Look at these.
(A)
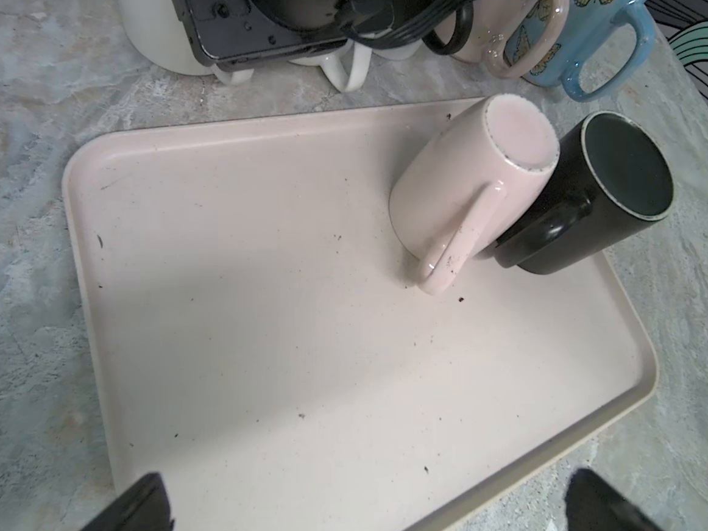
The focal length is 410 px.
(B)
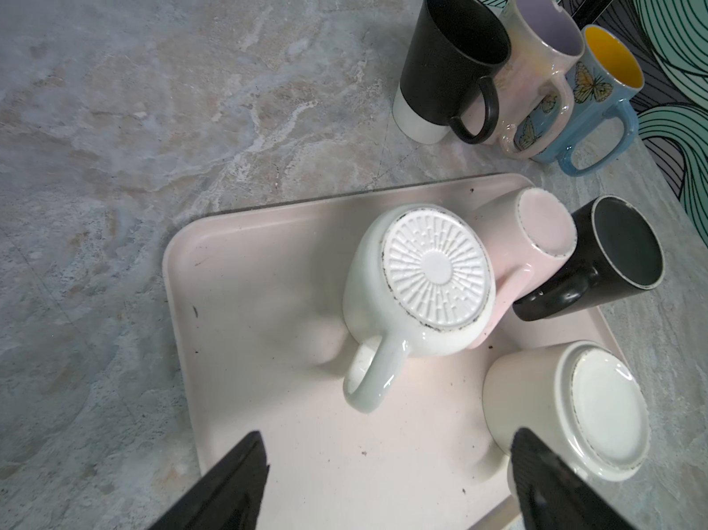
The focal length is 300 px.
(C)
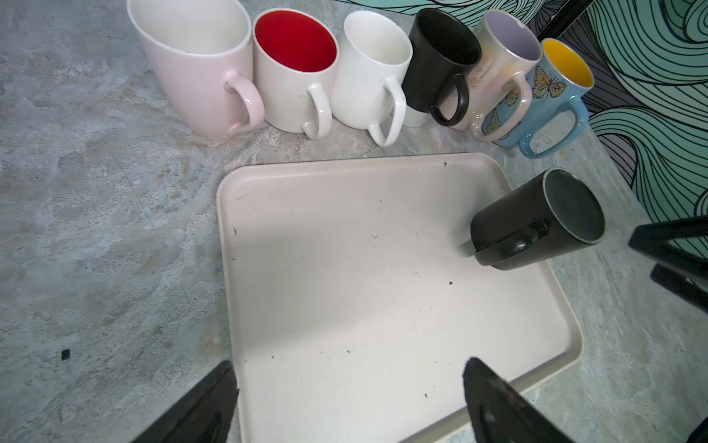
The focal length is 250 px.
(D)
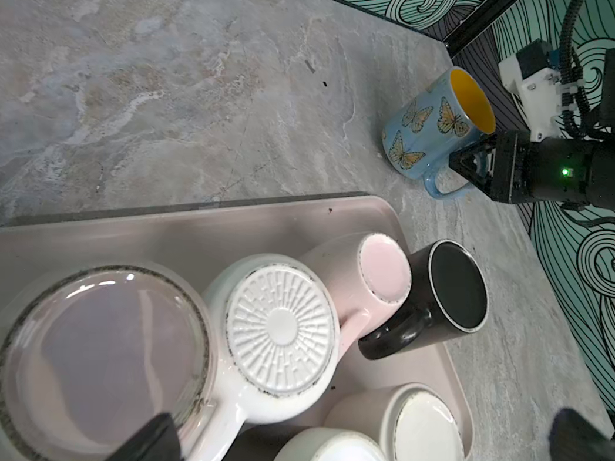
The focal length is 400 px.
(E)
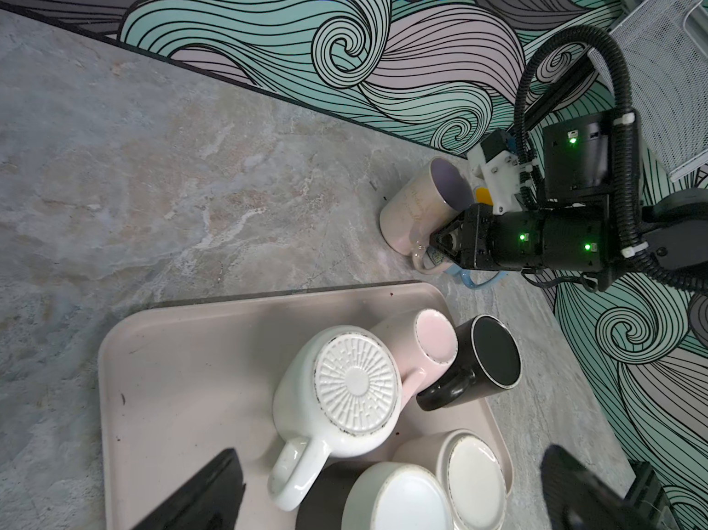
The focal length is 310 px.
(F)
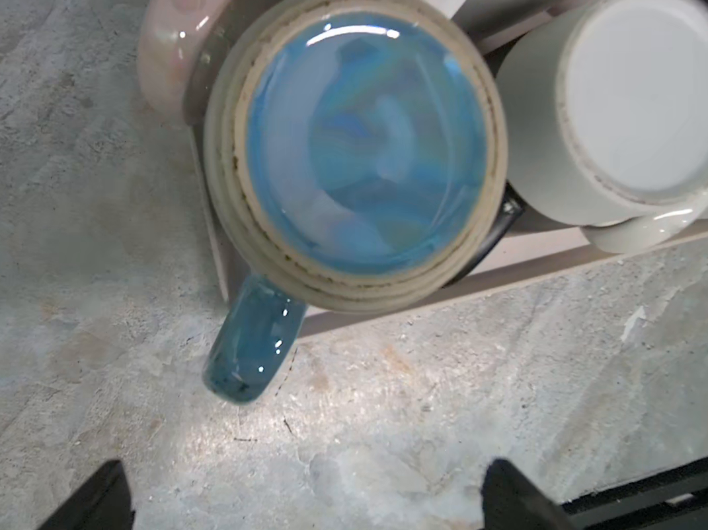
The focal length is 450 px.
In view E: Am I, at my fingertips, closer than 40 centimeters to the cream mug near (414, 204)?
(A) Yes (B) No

A

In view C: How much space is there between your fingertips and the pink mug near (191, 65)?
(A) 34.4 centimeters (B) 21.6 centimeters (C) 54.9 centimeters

B

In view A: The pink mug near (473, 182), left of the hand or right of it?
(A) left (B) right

B

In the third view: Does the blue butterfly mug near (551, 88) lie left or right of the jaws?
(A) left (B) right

B

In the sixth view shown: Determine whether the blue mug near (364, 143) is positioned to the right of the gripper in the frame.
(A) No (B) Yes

B

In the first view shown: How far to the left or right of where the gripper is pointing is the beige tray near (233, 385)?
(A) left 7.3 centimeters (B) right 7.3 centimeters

A

